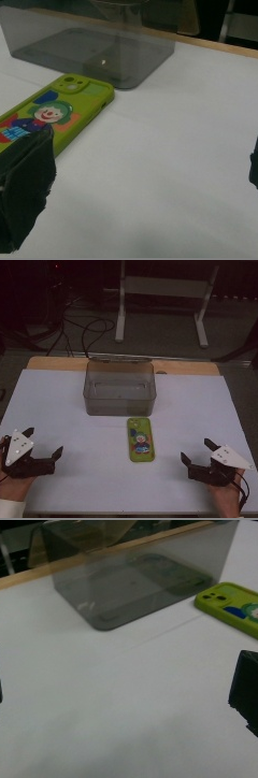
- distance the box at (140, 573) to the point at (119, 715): 15.9 centimetres
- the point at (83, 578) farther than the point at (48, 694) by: 3.9 centimetres
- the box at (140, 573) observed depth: 27.1 centimetres
